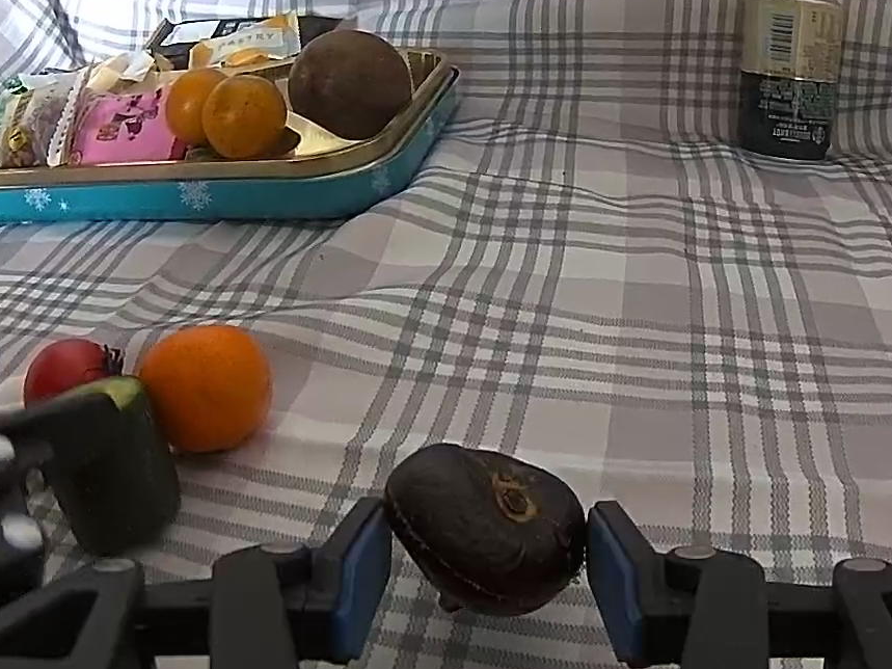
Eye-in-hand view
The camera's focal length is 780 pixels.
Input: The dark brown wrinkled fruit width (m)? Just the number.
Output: 0.030
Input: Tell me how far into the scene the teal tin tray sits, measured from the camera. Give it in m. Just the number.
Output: 0.337
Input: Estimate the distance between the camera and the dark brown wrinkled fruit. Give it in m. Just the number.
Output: 0.129
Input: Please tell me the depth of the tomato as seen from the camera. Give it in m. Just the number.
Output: 0.215
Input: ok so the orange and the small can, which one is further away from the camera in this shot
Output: small can
